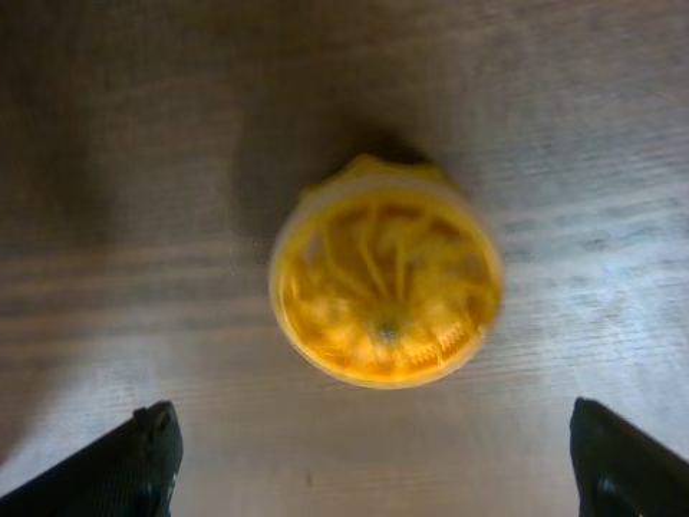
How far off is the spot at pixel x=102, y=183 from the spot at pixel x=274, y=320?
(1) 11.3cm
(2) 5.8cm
(2)

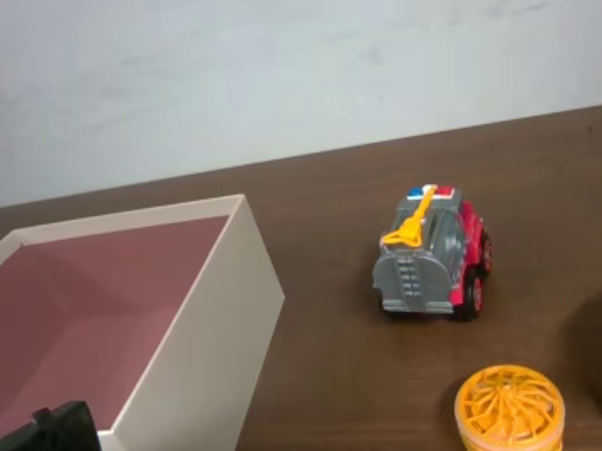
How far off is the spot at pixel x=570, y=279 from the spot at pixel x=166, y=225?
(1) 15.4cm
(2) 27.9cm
(2)

